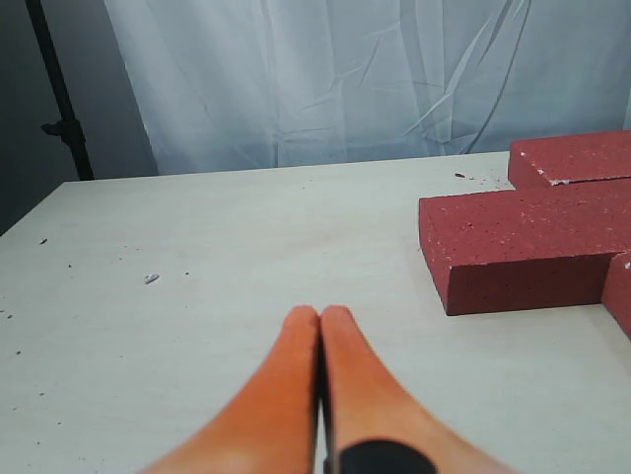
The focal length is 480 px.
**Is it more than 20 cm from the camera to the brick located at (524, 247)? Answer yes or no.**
Yes

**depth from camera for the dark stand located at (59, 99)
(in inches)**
Approx. 28.4 in

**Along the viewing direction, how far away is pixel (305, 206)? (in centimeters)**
Approx. 59.3 cm

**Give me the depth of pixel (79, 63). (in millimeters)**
Approx. 726 mm

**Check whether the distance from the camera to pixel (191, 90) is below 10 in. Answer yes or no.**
No

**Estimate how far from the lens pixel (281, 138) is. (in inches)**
Approx. 29.9 in

